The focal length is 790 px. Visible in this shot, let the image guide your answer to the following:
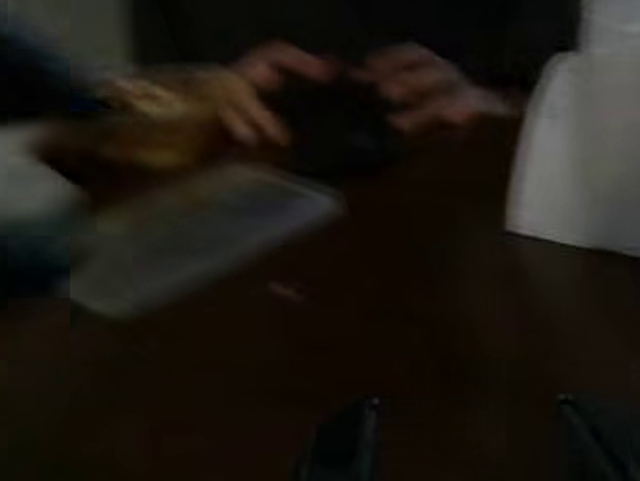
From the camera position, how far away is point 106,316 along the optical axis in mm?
395

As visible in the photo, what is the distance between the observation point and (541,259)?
0.387m

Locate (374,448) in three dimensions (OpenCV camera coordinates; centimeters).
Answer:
(0.7, 2.5, 9.4)

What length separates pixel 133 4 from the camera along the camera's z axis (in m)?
0.816

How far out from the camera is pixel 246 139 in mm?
609

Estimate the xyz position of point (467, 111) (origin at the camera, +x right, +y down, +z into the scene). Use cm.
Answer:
(10.9, -9.4, 58.5)

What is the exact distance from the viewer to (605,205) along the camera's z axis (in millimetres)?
377

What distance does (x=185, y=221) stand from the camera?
486 millimetres

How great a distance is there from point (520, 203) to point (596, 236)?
0.046 meters

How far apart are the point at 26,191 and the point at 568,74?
0.302 meters

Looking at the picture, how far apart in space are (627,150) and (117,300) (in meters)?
0.258

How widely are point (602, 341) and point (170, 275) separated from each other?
22.3cm

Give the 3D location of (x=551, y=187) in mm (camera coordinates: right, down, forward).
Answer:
(119, -27, 403)

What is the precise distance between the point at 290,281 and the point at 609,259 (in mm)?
159

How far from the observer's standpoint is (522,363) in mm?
313

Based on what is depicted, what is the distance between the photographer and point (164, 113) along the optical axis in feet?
1.962

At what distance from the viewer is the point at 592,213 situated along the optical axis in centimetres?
38.5
